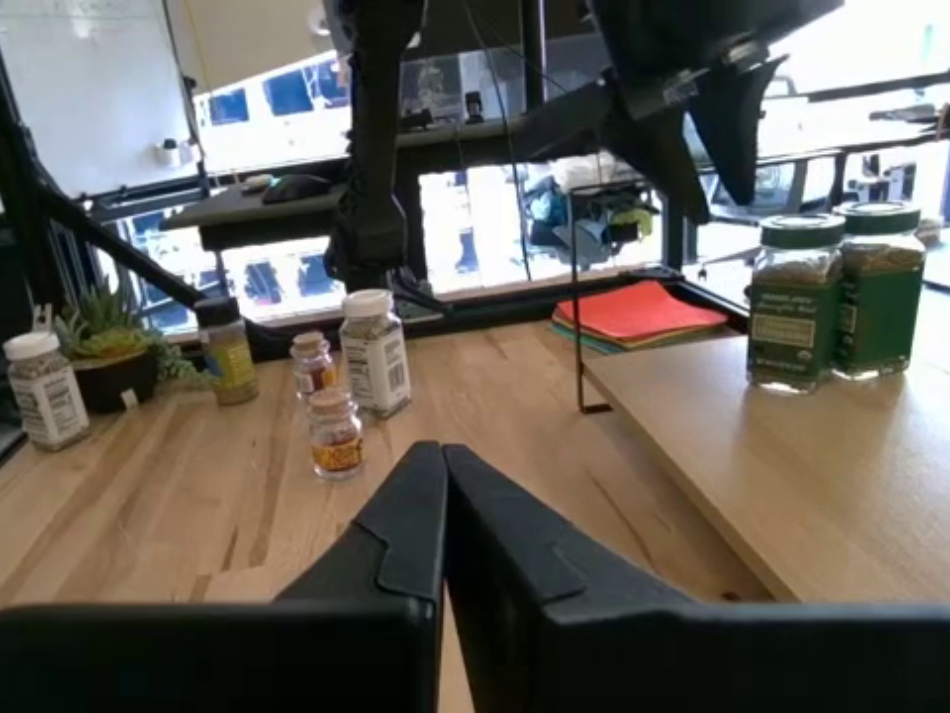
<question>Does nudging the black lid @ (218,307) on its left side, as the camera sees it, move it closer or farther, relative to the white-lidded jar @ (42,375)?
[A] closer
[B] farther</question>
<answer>B</answer>
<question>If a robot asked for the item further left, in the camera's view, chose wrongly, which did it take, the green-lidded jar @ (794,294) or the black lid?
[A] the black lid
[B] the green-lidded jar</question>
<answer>B</answer>
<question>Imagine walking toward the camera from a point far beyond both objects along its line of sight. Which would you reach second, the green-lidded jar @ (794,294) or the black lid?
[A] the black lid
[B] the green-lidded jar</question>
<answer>B</answer>
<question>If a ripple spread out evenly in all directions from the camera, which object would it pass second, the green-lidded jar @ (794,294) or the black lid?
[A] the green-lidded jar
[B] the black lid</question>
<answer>B</answer>
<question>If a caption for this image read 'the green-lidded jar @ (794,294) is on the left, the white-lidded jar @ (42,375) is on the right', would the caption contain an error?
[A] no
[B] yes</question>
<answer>B</answer>
